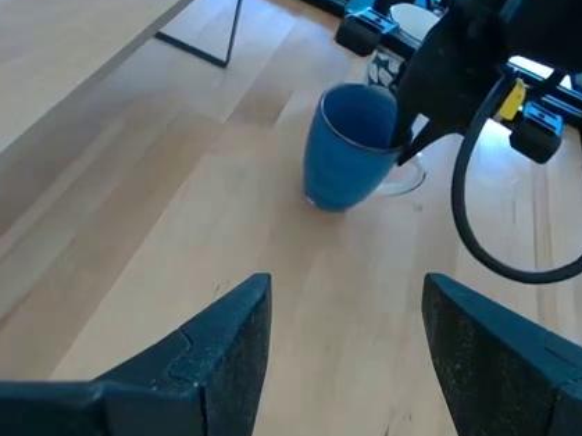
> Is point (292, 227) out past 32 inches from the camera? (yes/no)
No.
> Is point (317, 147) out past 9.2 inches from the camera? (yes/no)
Yes.
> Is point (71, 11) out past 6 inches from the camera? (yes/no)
Yes.
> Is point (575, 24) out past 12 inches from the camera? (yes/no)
No.
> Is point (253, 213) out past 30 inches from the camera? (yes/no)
No.
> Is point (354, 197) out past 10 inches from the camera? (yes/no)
Yes.
